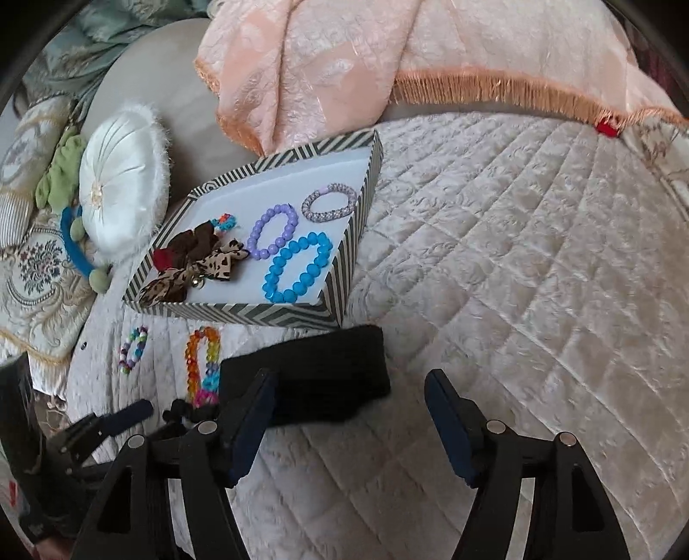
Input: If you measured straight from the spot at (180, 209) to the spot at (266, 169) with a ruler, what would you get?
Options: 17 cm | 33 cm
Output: 17 cm
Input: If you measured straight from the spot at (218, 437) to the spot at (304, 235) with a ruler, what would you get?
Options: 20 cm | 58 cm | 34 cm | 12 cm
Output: 20 cm
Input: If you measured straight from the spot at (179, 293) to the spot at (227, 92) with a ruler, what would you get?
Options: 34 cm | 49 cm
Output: 34 cm
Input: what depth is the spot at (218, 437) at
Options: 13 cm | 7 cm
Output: 7 cm
